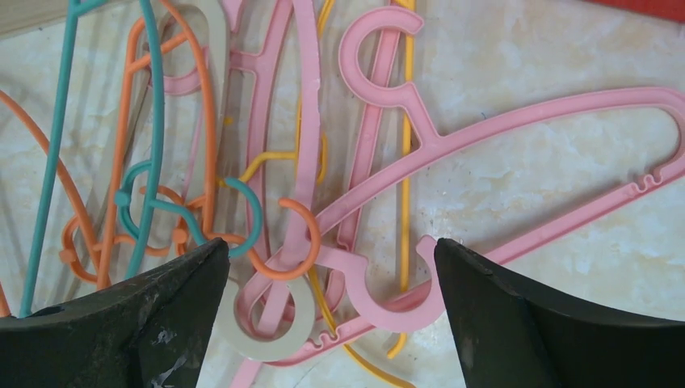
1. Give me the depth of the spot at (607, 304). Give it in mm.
293 millimeters
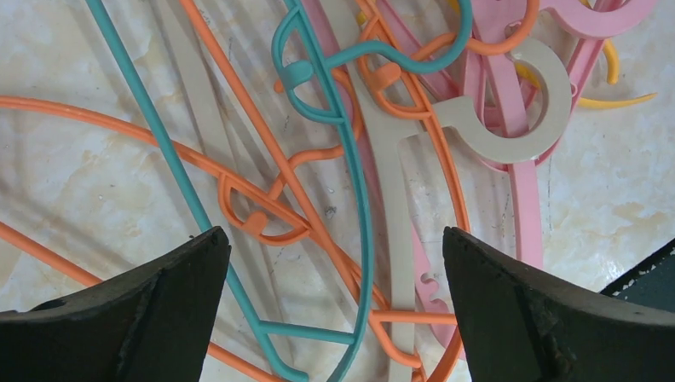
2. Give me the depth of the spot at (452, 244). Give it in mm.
137 millimeters
